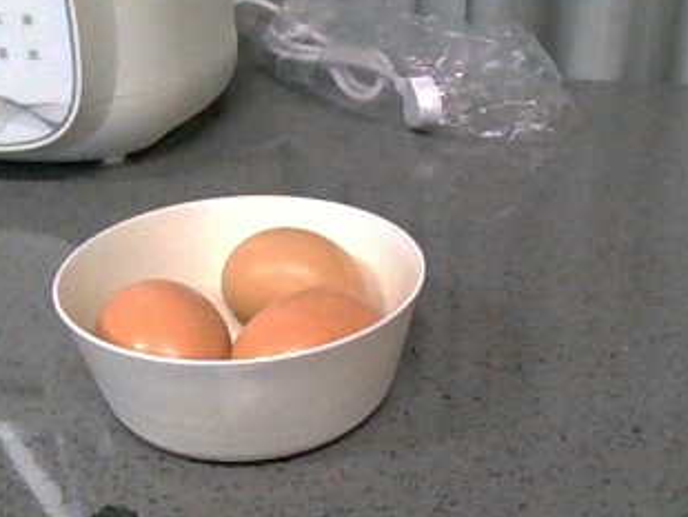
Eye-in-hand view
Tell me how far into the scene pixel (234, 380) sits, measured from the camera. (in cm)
~24.5 cm
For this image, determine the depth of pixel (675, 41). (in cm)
~69.4 cm
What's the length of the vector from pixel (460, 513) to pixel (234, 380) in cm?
~7.6 cm
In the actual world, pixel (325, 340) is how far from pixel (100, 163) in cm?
~29.9 cm
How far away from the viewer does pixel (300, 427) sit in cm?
~26.4 cm
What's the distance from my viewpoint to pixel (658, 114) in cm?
~60.6 cm
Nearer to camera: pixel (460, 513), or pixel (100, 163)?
Pixel (460, 513)
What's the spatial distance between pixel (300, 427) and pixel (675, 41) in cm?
~55.7 cm
